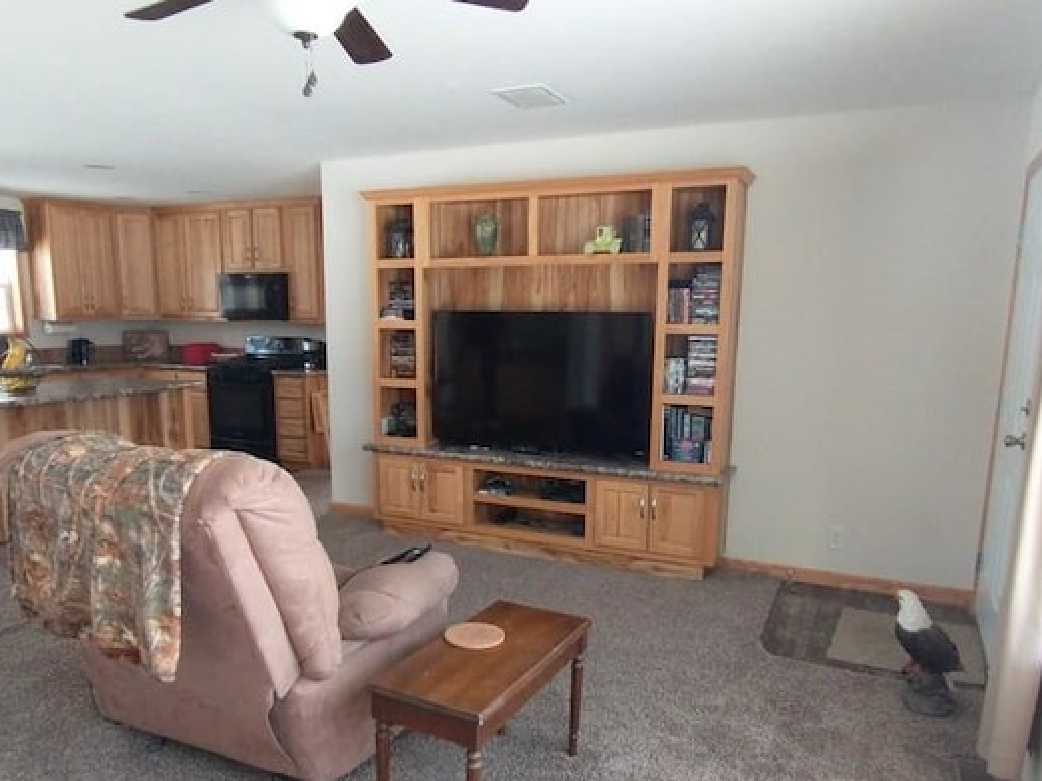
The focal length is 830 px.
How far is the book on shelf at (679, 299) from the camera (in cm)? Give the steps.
Edges: (680, 280), (678, 323)
True size across the view ≈ 23.1 cm
Size in the image = √((680 − 678)² + (323 − 280)²) = 43 px
Depth = focal length × true size / size in the image = 830 × 23.1 / 43 = 445.9 cm
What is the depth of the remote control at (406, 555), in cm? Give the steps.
Edges: (381, 564), (433, 545)
True size across the view ≈ 18.3 cm
Size in the image = √((433 − 381)² + (564 − 545)²) = 55 px
Depth = focal length × true size / size in the image = 830 × 18.3 / 55 = 276.2 cm
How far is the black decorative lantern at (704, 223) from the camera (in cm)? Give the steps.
Edges: (702, 202), (702, 251)
True size across the view ≈ 25.0 cm
Size in the image = 251 − 202 = 49 px
Depth = focal length × true size / size in the image = 830 × 25.0 / 49 = 423.5 cm
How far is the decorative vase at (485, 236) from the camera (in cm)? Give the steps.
Edges: (485, 212), (485, 255)
True size across the view ≈ 25.0 cm
Size in the image = 255 − 212 = 43 px
Depth = focal length × true size / size in the image = 830 × 25.0 / 43 = 482.6 cm
